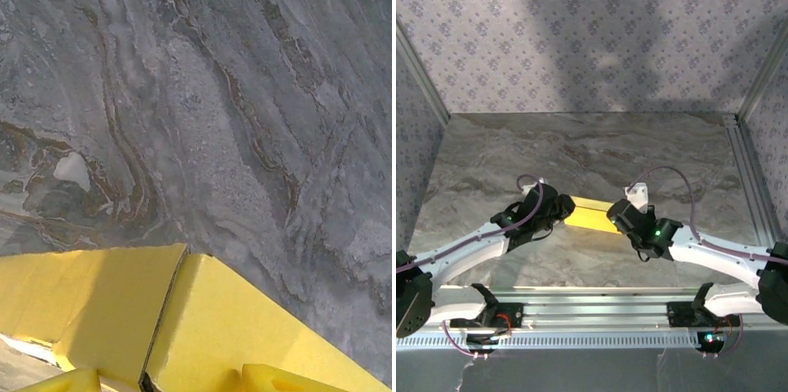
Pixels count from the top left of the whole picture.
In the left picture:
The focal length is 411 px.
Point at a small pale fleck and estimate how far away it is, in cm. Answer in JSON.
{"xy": [71, 171], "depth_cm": 21.6}
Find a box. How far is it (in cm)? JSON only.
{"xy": [240, 329], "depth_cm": 9.7}
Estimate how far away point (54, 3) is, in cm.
21.6
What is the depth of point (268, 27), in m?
0.338
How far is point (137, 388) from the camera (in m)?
0.084
